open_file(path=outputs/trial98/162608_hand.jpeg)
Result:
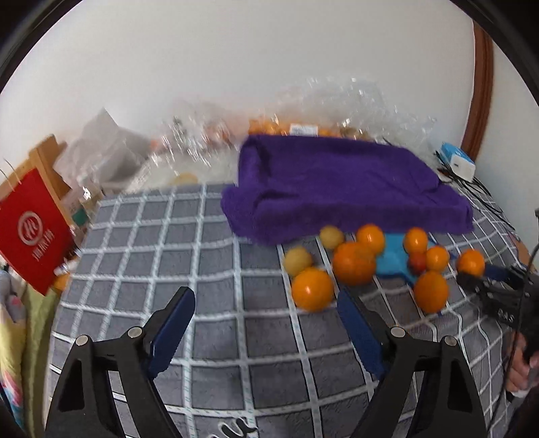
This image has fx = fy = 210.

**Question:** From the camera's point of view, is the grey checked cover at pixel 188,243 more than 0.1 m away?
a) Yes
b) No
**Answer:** a) Yes

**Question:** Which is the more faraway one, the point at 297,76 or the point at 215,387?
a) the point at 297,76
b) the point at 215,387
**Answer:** a) the point at 297,76

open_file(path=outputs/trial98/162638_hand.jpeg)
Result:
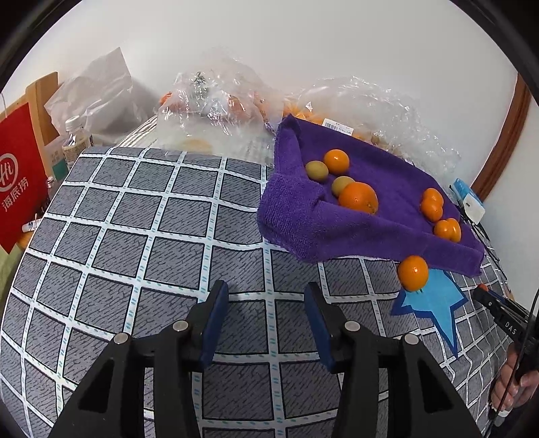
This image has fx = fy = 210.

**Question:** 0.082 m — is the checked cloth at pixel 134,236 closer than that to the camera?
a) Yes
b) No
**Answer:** b) No

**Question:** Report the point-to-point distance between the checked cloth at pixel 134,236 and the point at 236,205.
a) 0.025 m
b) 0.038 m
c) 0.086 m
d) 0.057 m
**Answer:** c) 0.086 m

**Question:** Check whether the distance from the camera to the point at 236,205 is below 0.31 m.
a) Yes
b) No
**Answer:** a) Yes

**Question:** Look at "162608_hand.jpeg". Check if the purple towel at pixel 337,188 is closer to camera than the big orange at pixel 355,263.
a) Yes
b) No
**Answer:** b) No

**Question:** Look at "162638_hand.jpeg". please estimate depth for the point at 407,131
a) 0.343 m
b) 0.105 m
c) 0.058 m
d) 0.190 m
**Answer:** a) 0.343 m

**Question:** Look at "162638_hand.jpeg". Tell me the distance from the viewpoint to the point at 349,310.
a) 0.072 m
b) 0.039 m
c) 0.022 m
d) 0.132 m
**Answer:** d) 0.132 m

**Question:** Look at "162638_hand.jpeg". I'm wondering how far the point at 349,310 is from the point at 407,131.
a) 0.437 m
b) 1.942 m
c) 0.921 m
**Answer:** a) 0.437 m

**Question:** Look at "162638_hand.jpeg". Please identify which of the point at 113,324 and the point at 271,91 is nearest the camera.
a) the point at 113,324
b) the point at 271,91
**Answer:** a) the point at 113,324

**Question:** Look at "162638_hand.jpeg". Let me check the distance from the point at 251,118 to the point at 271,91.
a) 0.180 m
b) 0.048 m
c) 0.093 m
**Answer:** c) 0.093 m

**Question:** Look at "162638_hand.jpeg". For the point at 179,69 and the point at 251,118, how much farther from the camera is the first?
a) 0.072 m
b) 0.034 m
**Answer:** a) 0.072 m

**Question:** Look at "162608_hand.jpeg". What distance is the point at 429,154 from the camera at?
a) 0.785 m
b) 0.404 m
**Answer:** b) 0.404 m

